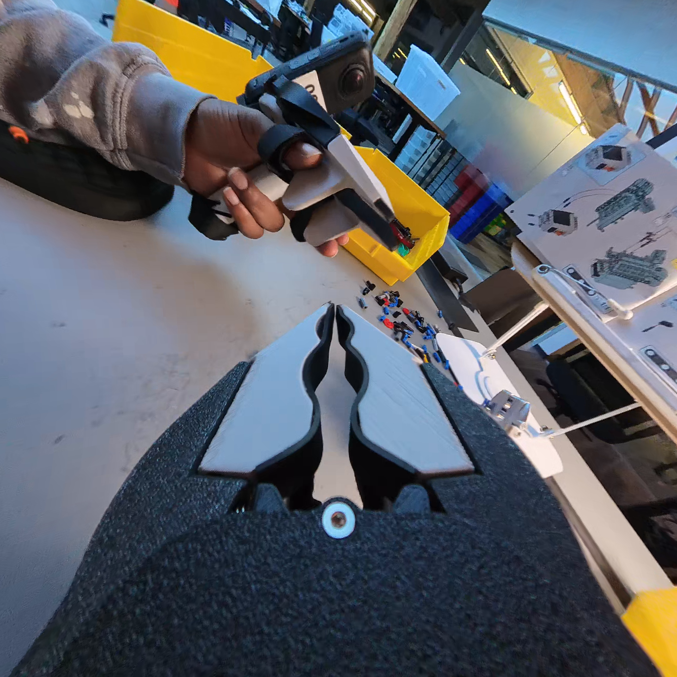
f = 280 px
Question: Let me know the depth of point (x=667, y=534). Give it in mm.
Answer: 1235

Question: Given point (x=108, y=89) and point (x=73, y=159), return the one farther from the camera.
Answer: point (x=73, y=159)

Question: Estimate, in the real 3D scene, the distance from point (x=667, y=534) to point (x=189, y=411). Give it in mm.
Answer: 2049

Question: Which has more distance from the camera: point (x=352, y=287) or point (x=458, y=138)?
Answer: point (x=458, y=138)

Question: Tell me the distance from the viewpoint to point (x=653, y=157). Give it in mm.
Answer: 288

